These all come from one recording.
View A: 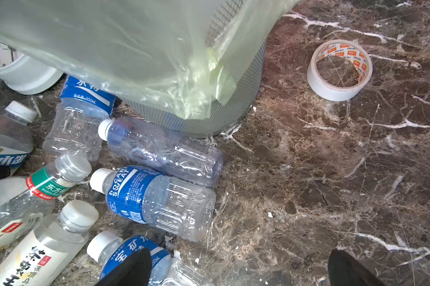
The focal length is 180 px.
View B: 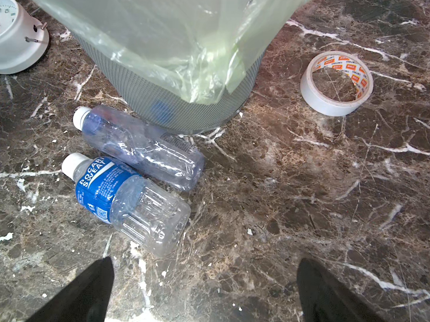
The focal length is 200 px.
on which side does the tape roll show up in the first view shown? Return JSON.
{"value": "right"}
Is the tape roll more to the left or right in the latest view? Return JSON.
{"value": "right"}
